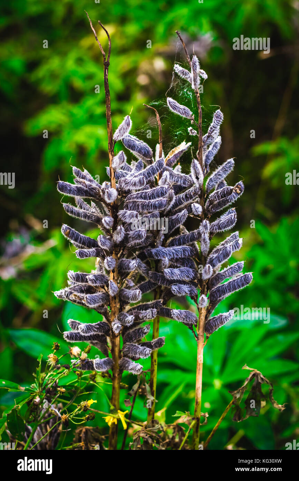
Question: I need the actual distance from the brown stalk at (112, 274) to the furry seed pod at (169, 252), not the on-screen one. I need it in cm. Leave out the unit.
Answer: 4.9

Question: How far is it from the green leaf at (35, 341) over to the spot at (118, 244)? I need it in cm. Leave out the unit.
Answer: 30.6

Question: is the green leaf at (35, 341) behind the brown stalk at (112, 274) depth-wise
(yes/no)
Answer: yes

